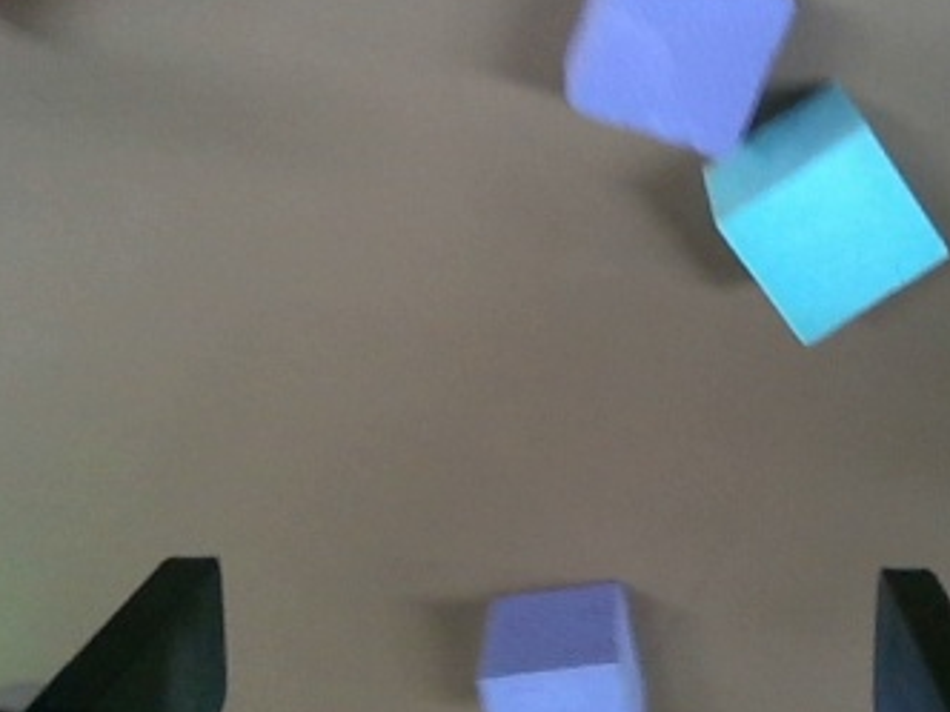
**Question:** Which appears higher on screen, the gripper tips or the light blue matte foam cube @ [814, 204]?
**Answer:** the light blue matte foam cube @ [814, 204]

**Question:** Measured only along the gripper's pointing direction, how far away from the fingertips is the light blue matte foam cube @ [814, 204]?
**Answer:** 0.223 m

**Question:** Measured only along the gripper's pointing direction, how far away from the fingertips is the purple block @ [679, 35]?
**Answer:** 0.203 m

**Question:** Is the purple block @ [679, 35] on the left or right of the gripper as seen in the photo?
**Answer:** right

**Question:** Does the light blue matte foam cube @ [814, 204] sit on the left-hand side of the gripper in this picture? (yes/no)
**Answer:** no

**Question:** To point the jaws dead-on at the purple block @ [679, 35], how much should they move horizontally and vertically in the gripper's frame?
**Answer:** 0.029 m right and 0.099 m up

